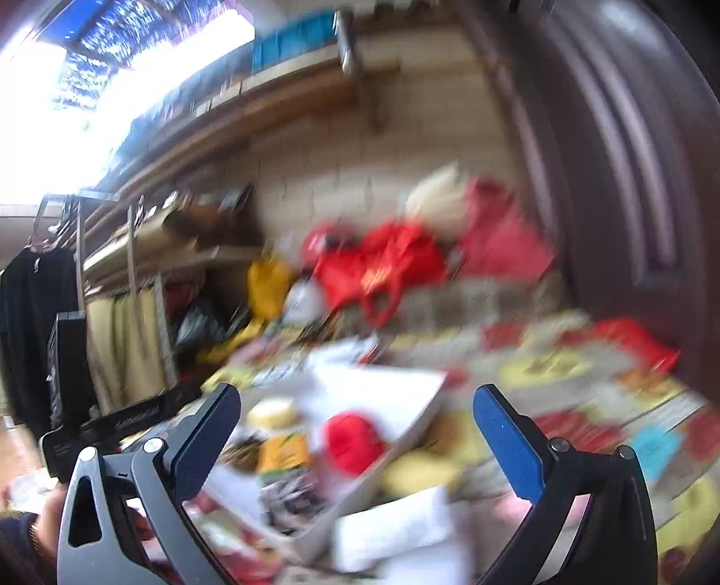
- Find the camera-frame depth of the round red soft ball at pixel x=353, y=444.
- 21.3 cm
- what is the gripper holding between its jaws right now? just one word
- nothing
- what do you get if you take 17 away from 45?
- 45 minus 17 is 28.
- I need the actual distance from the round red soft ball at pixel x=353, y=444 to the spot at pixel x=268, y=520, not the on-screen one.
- 9.9 cm
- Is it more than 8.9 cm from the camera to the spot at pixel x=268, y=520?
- yes
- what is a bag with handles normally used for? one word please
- carrying
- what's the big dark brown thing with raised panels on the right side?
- it looks like a dark brown panelled door.
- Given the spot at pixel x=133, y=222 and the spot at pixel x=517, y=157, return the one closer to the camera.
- the spot at pixel x=133, y=222
